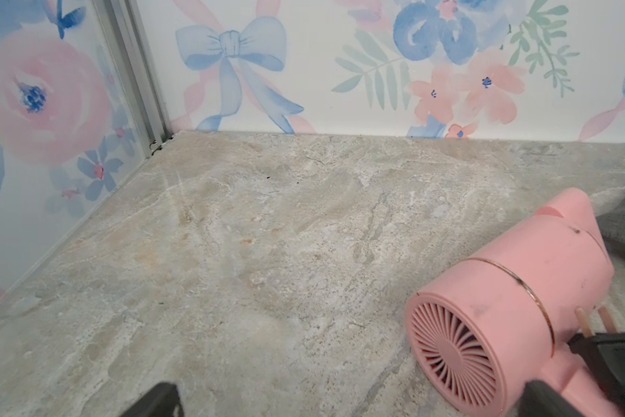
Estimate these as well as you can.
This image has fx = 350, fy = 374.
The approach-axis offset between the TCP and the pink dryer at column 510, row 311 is 6.5 cm.
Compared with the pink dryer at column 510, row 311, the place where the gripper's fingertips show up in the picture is lower.
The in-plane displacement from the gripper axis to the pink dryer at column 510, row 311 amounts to 7.6 cm to the right and 3.5 cm down.
